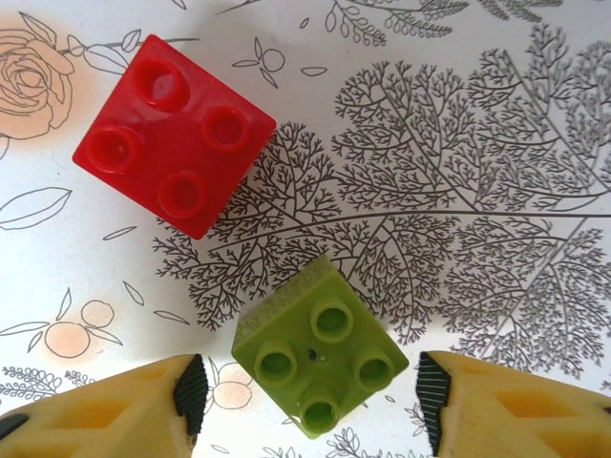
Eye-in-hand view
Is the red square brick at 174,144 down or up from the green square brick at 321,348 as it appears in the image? up
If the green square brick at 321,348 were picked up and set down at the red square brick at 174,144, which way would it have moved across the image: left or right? left
